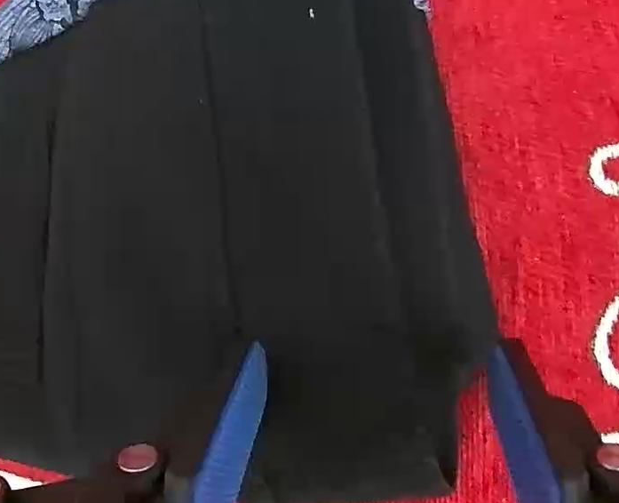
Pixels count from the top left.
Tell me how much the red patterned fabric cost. Can't tell from the photo
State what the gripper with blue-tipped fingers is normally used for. Grasping and moving objects
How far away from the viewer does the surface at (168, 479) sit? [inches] I'd say 3.1 inches.
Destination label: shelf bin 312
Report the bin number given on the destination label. The destination label gives bin number 312.
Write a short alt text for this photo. A gripper with two blue-padded fingers reaches over dark folded fabric on a red and white patterned surface.
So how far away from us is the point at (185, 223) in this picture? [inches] Looks like 5.5 inches.
